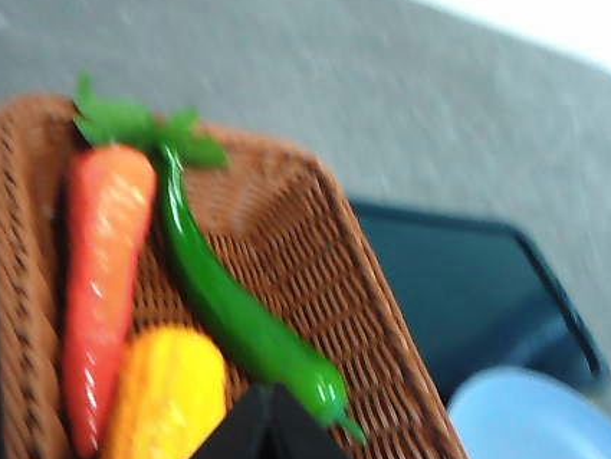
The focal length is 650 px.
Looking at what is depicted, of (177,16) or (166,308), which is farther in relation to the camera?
(177,16)

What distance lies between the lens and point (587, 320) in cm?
56.7

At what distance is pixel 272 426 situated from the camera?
4.10 inches

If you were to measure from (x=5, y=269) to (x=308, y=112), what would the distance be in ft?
1.154

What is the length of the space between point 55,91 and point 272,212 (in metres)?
0.159

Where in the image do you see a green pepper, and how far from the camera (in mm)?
(230,308), 322 mm

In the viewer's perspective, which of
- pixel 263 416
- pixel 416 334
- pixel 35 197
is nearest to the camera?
pixel 263 416

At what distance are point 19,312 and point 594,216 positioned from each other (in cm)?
64.0

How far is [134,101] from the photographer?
1.455 feet

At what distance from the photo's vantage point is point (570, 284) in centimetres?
59.2

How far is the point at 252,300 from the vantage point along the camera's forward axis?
0.331 metres

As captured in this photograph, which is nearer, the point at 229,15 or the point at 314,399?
the point at 314,399

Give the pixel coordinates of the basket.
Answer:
[0,331]

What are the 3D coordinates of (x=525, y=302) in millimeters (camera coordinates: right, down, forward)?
(175, 59, 530)

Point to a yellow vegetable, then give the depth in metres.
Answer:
(155, 422), 0.238 metres

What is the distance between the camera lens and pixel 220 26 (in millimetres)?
571

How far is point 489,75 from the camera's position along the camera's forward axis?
0.835m

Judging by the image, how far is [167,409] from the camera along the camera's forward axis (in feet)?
0.793

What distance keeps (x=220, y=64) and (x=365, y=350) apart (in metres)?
0.293

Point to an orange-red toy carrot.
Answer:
(102,285)

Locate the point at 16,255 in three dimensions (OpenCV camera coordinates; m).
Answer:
(-0.111, 0.010, 0.246)
